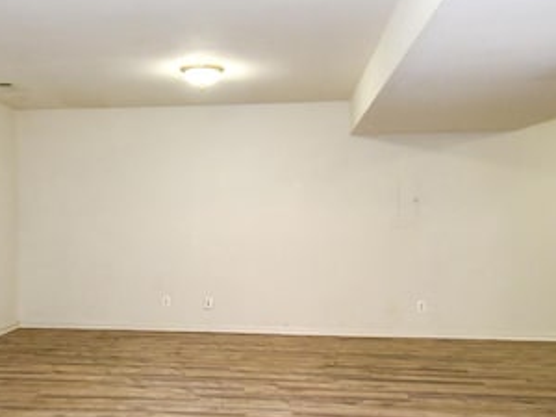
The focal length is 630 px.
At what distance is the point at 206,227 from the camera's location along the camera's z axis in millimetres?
7161

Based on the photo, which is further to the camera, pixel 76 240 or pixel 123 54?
pixel 76 240

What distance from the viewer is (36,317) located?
710 cm

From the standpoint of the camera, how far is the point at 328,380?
5087 mm

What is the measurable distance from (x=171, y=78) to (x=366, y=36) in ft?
6.35

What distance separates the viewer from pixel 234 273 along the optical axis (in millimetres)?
7147

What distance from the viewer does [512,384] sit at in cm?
522

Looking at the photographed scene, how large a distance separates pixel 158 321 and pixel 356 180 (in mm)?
2735

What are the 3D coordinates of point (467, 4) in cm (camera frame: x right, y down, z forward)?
(79, -87, 298)

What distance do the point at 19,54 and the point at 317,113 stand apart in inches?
136

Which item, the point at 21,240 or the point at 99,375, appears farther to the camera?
the point at 21,240

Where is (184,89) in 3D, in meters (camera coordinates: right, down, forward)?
(-0.94, -1.17, 6.28)

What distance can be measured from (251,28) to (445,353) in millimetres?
3737

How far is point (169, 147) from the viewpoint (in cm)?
719

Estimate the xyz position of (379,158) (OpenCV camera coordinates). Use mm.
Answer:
(1059, -530, 7220)

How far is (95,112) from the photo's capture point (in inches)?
283

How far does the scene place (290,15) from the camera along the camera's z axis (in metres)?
4.09

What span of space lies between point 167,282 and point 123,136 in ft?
5.83

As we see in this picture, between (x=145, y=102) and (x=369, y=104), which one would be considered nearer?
(x=369, y=104)

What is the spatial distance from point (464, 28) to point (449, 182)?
4015mm

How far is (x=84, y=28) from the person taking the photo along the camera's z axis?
4139 mm
